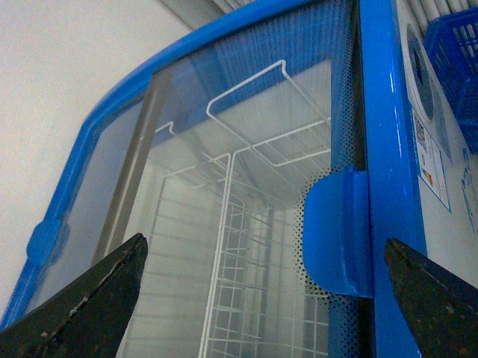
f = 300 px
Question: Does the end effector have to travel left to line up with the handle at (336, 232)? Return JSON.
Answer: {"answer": false}

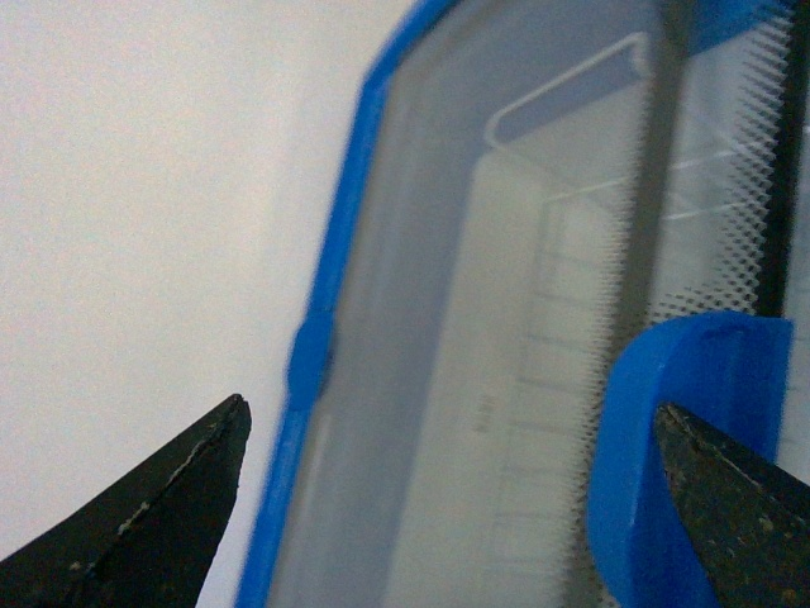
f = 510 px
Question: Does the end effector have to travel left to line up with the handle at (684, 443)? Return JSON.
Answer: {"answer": false}

